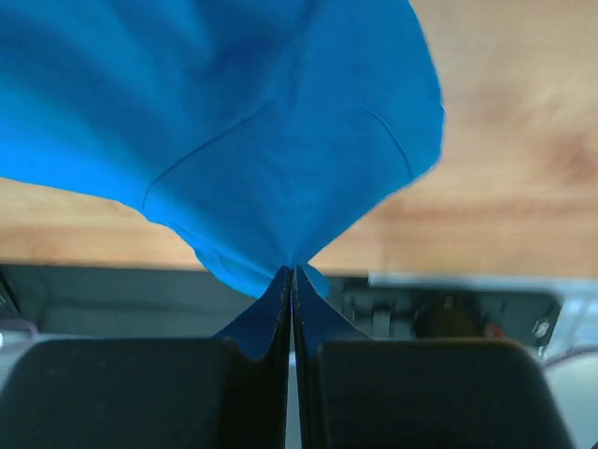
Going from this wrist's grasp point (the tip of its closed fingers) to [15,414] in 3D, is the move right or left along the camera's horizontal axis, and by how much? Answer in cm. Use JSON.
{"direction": "left", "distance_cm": 2.2}

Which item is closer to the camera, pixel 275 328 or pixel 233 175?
pixel 275 328

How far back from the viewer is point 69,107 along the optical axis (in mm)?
270

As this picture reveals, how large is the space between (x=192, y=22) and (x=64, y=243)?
11.60 inches

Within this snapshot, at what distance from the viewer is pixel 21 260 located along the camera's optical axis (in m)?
0.436

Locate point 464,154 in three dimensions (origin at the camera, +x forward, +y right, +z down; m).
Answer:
(0.297, 0.140, -0.056)

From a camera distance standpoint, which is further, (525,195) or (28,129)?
(525,195)

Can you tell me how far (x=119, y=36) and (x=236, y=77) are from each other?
0.311 ft

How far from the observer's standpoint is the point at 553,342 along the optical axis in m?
0.366

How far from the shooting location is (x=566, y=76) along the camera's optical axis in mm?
261

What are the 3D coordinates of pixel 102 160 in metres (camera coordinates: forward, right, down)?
(0.276, -0.148, -0.048)

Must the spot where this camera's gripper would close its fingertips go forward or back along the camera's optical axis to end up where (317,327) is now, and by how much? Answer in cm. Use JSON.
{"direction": "back", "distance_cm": 6.7}

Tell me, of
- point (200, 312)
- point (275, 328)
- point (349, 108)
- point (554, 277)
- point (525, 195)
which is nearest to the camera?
point (275, 328)

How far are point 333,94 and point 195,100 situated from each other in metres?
0.105

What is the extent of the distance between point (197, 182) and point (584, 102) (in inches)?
11.61

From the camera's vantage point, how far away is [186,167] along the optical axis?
276 millimetres

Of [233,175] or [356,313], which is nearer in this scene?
[233,175]

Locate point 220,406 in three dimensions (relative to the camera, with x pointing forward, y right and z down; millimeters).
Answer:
(31, -6, 16)

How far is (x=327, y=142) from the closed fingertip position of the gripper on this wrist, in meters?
0.142

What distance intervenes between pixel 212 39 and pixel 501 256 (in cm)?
31.1

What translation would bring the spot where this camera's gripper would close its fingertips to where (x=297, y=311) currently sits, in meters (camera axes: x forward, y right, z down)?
(-0.054, 0.002, 0.003)

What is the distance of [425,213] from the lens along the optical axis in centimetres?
32.5

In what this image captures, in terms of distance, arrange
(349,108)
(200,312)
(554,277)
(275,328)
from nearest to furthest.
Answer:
(275,328), (349,108), (554,277), (200,312)

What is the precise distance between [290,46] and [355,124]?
0.243ft

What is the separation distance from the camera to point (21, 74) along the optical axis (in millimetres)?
265

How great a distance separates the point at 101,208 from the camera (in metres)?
0.381

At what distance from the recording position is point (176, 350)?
0.107 ft
